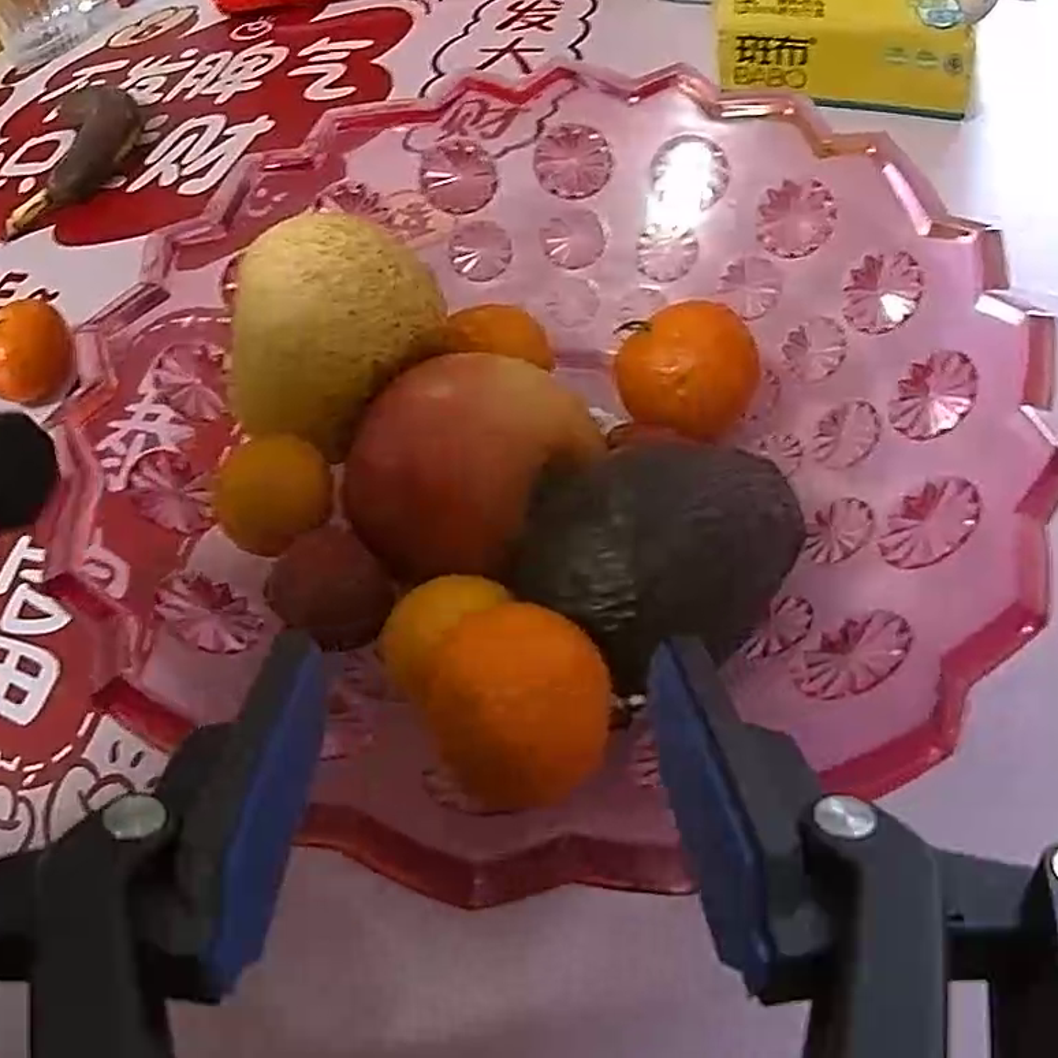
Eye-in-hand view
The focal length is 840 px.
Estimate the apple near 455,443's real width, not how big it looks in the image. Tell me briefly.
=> Something like 6.1 cm.
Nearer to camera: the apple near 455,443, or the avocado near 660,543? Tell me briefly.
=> That would be the avocado.
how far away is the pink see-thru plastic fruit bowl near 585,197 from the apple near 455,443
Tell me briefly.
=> Estimated: 14.0 cm.
